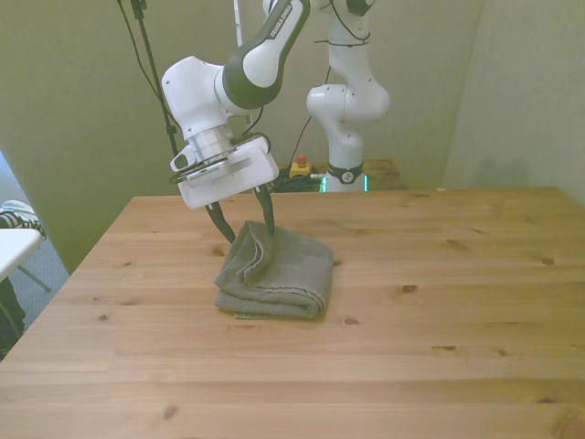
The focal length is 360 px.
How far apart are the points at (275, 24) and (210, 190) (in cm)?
31.6
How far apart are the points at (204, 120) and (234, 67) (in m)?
0.108
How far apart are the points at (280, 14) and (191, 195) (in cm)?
36.5
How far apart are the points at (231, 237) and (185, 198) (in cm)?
11.9
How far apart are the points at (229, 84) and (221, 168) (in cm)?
15.6
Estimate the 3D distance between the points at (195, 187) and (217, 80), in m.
0.202
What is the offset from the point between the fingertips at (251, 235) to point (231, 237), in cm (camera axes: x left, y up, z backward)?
4.2, -0.4, -0.6
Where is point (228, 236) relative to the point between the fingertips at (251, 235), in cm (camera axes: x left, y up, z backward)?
4.8, -0.2, -0.1
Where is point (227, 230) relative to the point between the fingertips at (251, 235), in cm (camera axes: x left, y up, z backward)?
4.9, 1.1, 0.2
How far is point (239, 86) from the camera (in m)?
0.586
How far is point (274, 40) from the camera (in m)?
0.612
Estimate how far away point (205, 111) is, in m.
0.634
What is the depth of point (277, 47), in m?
0.615
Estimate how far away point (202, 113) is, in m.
0.633
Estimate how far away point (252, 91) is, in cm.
58.9
